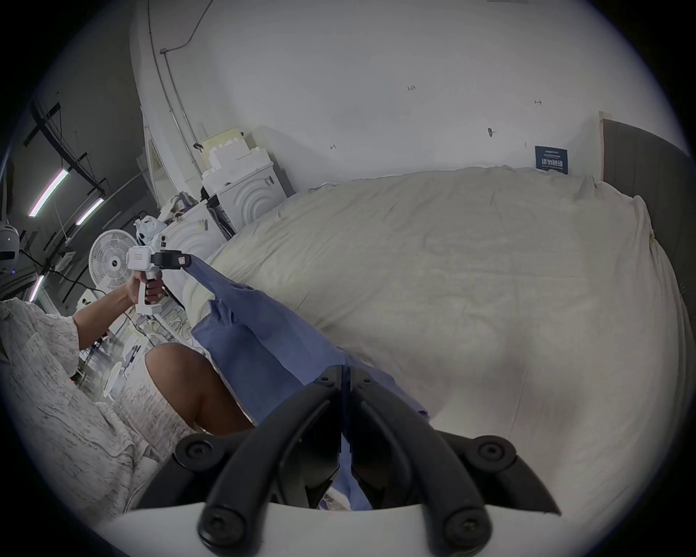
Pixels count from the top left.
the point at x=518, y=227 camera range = 35.4 cm
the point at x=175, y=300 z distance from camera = 111.0 cm
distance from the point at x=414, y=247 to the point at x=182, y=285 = 144.7 cm
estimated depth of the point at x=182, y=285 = 110.5 cm
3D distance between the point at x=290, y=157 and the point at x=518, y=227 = 167.6 cm
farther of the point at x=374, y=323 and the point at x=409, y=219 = The point at x=409, y=219
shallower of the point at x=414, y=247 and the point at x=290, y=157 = The point at x=414, y=247
